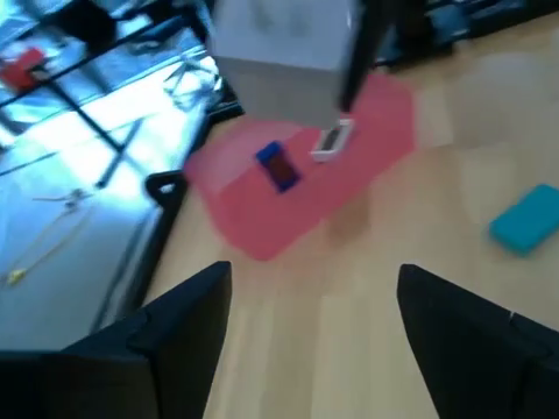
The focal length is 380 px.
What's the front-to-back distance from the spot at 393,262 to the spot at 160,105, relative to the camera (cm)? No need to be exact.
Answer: 279
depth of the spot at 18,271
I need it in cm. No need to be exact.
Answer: 248
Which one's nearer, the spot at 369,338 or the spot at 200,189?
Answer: spot at 369,338
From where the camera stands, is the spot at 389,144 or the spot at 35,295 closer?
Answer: spot at 389,144
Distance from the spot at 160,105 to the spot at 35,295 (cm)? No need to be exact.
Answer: 172
